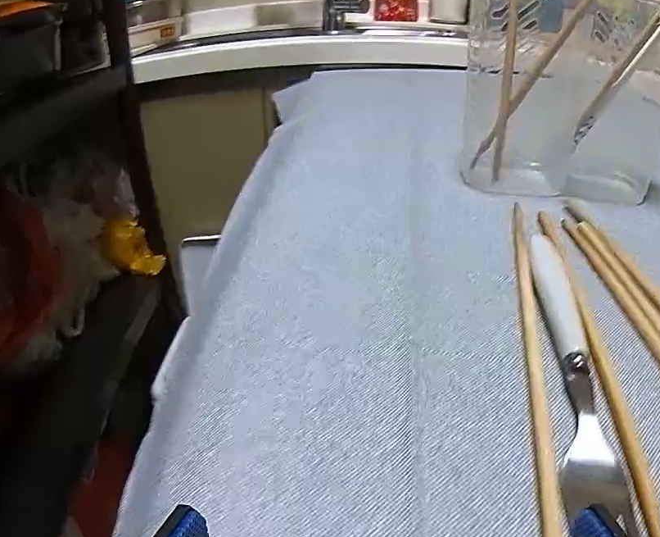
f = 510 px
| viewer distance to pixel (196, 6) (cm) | 119.4 |
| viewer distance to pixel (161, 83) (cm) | 76.3 |
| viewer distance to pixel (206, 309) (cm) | 23.0 |
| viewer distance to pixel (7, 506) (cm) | 45.3 |
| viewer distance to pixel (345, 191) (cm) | 32.6 |
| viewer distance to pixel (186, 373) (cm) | 19.2 |
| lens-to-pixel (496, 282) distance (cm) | 23.1 |
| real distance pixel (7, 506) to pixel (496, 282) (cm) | 57.2 |
